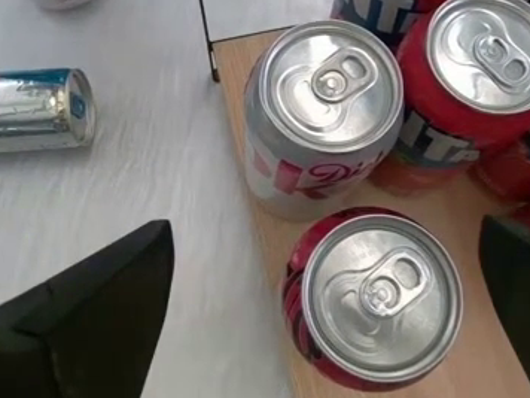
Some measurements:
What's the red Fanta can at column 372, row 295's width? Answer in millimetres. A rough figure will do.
about 60 mm
